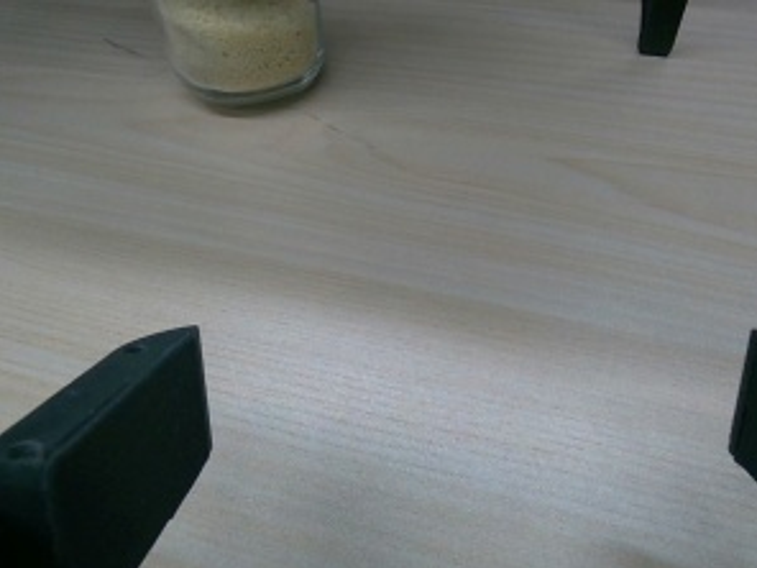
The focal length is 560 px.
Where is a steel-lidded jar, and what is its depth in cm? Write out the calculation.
Location: (246, 44)
Endpoints: (170, 53), (323, 53)
Size in the image = 323 - 170 = 153 px
Physical size ~ 7.6 cm
Depth = focal length * physical size / size in the image = 560 * 7.6 / 153 = 27.8 cm
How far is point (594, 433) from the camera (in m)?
0.168
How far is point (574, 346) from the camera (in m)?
0.190
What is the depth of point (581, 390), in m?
0.178
